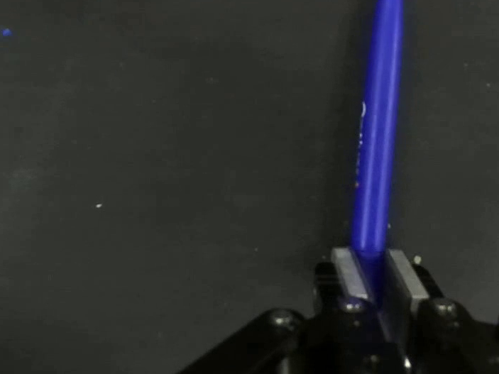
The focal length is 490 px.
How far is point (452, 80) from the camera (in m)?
0.156
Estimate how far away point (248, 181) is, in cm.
16.2
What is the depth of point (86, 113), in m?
0.154
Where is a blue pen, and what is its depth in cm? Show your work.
Position in the image: (380, 124)
Opposite edges: (361, 115), (397, 118)
Span in the image = √((397 − 361)² + (118 − 115)²) = 36 px
Physical span ≈ 1.1 cm
Distance = focal length × physical span ÷ span in the image = 490 × 1.1 ÷ 36 = 15.0 cm
